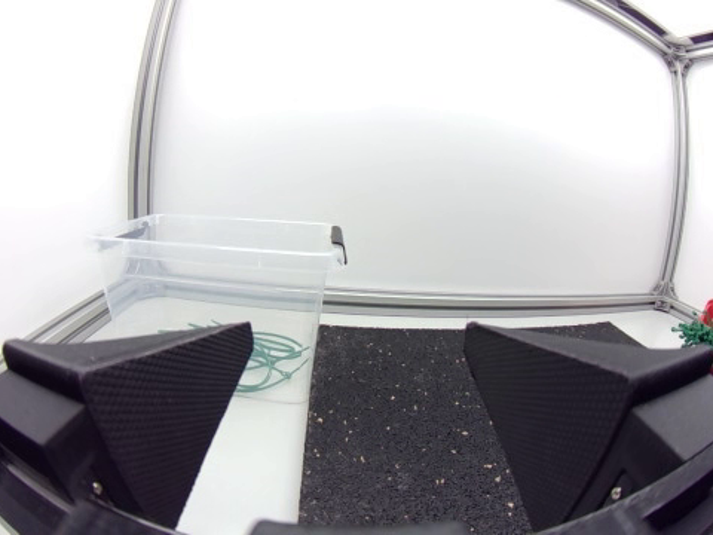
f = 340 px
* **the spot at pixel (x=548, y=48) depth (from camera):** 53.4 cm.
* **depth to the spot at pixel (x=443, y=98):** 56.4 cm.
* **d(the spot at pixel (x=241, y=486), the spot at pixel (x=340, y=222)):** 48.1 cm.
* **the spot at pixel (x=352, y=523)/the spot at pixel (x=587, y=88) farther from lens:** The spot at pixel (x=587, y=88).
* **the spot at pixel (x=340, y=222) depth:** 61.9 cm.
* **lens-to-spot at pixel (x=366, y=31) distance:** 52.0 cm.
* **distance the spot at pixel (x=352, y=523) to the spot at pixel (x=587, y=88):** 87.9 cm.
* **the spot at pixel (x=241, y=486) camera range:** 22.2 cm.
